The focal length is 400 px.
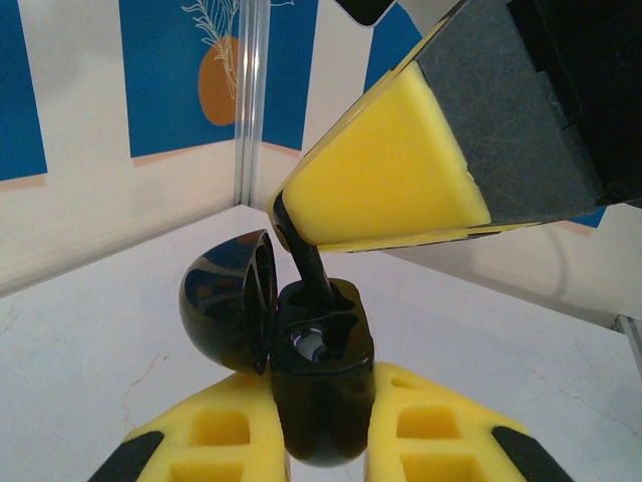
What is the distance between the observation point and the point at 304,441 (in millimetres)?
75

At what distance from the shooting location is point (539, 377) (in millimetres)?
462

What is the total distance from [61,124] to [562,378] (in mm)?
700

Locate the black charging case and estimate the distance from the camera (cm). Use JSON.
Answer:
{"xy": [323, 351], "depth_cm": 8.1}

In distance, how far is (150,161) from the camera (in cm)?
64.5

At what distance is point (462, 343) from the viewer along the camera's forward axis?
1.650 feet

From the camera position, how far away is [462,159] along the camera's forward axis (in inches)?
2.93

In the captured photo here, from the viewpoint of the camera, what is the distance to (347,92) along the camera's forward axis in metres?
0.72

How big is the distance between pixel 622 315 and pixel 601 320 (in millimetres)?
30

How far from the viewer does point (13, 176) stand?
474 mm

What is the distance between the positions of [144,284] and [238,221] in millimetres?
256

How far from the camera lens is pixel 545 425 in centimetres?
39.7

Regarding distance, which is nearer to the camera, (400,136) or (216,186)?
(400,136)

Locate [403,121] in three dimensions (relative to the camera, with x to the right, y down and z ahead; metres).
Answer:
(0.015, -0.022, 0.074)

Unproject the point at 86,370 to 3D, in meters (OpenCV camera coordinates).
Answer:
(-0.233, 0.130, 0.387)

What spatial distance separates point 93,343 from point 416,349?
0.37m

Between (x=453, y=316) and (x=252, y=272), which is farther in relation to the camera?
(x=453, y=316)

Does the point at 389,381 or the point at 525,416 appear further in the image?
the point at 525,416
